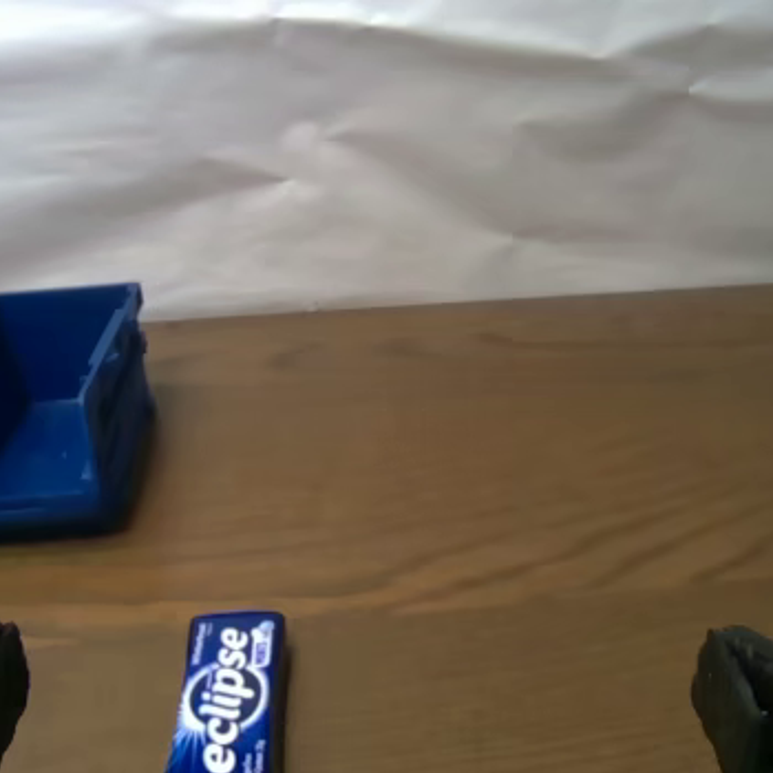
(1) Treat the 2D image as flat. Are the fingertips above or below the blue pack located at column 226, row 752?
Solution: above
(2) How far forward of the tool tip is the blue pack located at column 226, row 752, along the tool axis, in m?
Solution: 0.087 m
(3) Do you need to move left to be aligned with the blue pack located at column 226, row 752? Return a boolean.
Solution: true
